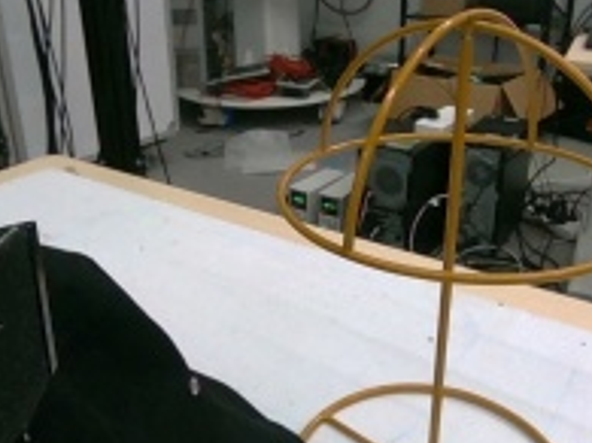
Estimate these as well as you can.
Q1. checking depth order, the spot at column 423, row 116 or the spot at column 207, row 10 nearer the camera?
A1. The spot at column 423, row 116

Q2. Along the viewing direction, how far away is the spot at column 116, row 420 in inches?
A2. 10.4 inches

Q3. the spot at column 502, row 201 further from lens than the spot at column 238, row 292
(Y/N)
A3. Y

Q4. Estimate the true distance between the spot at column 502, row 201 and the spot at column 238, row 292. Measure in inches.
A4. 59.8 inches

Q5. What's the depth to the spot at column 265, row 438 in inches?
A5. 12.7 inches

